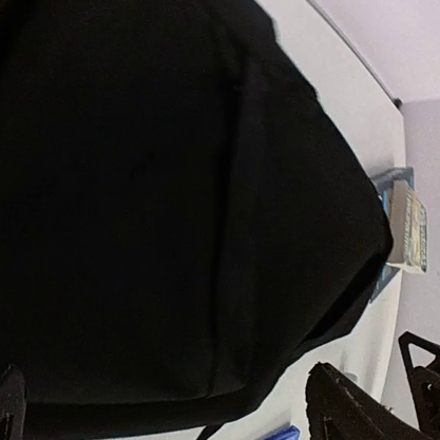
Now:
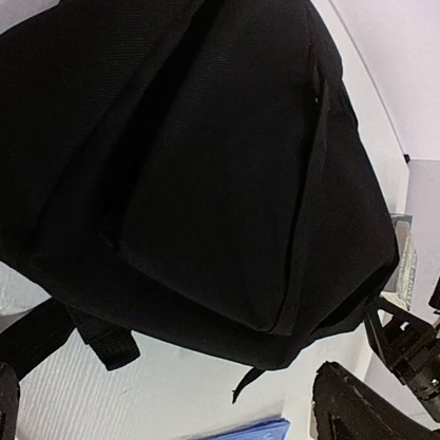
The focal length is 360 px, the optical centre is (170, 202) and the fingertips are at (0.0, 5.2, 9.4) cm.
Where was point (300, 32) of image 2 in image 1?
[186, 13]
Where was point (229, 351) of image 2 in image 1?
[165, 424]
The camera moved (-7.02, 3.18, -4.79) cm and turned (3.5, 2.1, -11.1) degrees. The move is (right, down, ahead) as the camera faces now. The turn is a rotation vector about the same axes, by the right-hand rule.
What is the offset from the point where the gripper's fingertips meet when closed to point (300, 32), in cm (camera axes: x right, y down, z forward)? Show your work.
Same point in image 1: (186, 13)
Lens distortion: too large to triangulate
Depth by eye: about 23.3 cm
Right of the camera: about 9.6 cm
Down from the camera: about -12.5 cm
From the fingertips = (right, down, depth) - fingertips = (9.6, -12.5, 23.3) - (0.0, 5.2, 9.4) = (9.6, -17.7, 13.9) cm
Between the fingers? no
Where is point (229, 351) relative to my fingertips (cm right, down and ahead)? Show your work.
Same point in image 1: (165, 424)
Lens distortion: too large to triangulate
Depth by eye: about 20.8 cm
Right of the camera: about 3.7 cm
Down from the camera: about 9.3 cm
From the fingertips = (right, down, depth) - fingertips = (3.7, 9.3, 20.8) - (0.0, 5.2, 9.4) = (3.7, 4.1, 11.4) cm
Between the fingers? no
